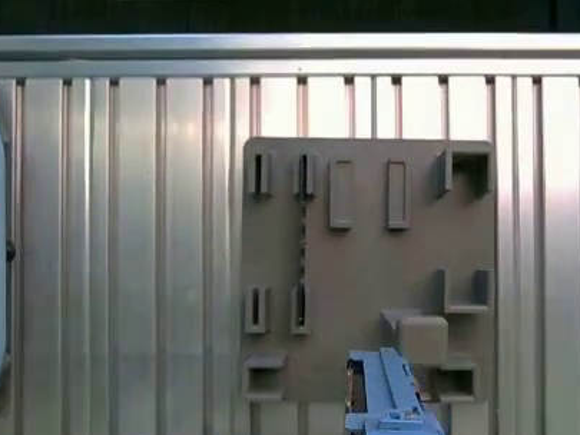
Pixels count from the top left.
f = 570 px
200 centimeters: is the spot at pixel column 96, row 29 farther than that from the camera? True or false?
false
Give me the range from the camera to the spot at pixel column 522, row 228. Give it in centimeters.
Close to 46 centimeters.
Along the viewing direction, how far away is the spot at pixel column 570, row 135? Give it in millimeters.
Roughly 459 millimeters.
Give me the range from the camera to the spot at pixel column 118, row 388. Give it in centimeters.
About 48 centimeters from the camera.
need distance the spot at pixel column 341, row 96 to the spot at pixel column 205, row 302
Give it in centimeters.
Approximately 21 centimeters.
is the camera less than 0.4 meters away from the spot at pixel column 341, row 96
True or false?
false
